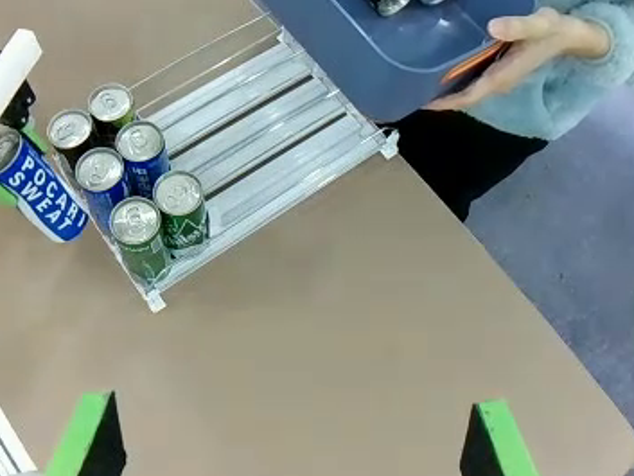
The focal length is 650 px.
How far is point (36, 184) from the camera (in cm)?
56.0
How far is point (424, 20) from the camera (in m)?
0.660
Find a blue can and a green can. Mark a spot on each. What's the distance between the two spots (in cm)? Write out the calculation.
Blue can: at (51, 205), depth ≈ 58.6 cm
Green can: at (178, 193), depth ≈ 65.0 cm
Gap in the image plane ≈ 11.5 cm
Depth gap = 65.0 - 58.6 = 6.4 cm
Straight-line distance = √(gap in the image plane² + depth gap²) = √(11.5² + 6.4²) = 13.2 cm
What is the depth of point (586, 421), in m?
0.719
